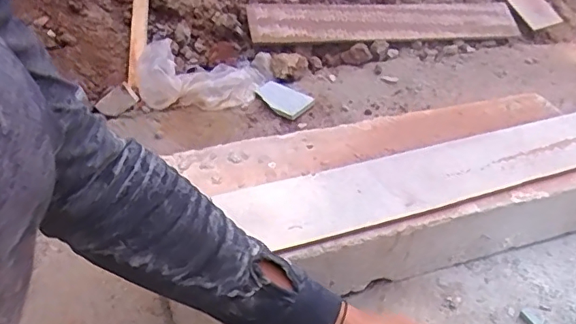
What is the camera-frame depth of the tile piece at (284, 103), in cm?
94.0
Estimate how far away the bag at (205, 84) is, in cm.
94.6
